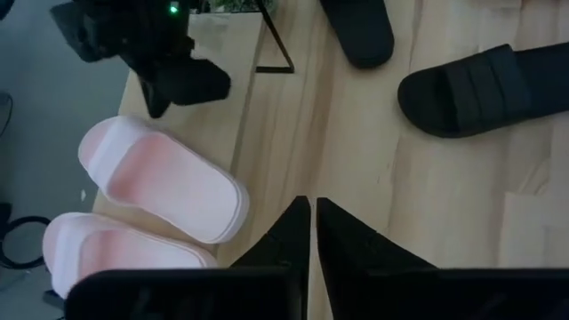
Should I advise someone starting from the pink slide at (151, 174) to search to the left in the image for the black slide at (467, 97)?

no

Would sliding the pink slide at (151, 174) a little leftward in the image bring it nearer to the black slide at (467, 97)?

no

